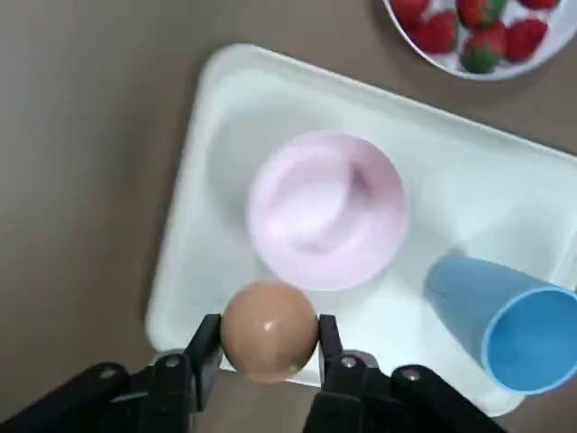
Would the brown egg at (269,330) be farther from the viewpoint than the bowl at (327,209)? Answer yes or no.
no

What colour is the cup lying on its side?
Blue

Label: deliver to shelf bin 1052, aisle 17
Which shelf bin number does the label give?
Bin 1052

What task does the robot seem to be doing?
Moving an egg, perhaps into or out of the pink bowl

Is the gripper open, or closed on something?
Closed on an egg

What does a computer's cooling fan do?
It moves air past hot parts so they do not overheat.

